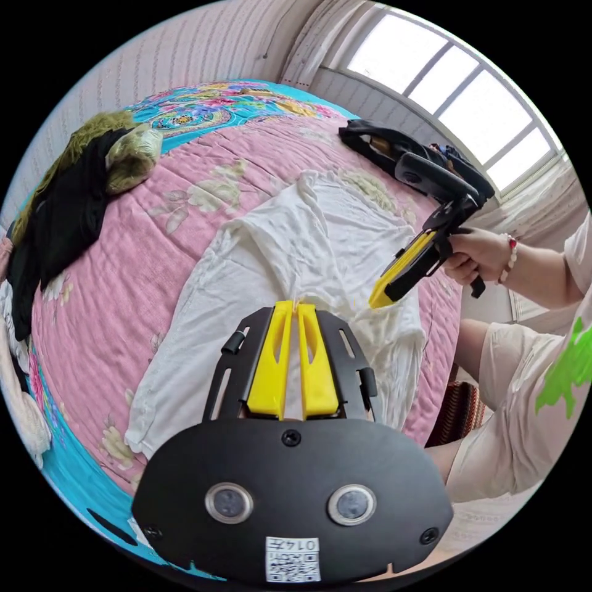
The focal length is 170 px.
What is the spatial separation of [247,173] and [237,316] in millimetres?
280

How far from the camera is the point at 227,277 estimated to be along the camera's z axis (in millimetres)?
207

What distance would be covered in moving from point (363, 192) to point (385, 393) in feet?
1.517

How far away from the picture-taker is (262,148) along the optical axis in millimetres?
316

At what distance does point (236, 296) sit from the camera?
20.3 centimetres

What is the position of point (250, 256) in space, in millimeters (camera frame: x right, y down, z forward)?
(-63, -60, 224)

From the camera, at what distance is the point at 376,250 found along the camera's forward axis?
317 mm

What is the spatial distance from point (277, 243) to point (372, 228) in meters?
0.228

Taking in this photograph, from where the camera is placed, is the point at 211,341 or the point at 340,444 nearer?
the point at 340,444

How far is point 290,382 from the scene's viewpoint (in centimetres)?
19.8

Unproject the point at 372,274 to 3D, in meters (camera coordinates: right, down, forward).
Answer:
(0.135, -0.049, 0.292)

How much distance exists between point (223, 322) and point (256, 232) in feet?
0.447

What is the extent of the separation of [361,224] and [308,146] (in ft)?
0.971

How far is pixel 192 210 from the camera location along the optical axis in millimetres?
221

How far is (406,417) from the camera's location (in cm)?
22.0

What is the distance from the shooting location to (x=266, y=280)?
0.222m

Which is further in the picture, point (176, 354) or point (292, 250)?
point (292, 250)

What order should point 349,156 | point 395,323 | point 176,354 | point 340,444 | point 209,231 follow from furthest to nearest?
point 349,156 > point 395,323 > point 209,231 > point 176,354 > point 340,444

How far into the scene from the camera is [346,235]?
30.6 centimetres

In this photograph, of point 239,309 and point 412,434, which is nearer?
point 239,309

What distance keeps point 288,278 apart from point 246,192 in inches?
7.11

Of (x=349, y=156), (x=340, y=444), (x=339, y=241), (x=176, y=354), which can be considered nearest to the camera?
(x=340, y=444)

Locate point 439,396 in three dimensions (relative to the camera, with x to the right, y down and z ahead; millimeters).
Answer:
(321, 213, 274)
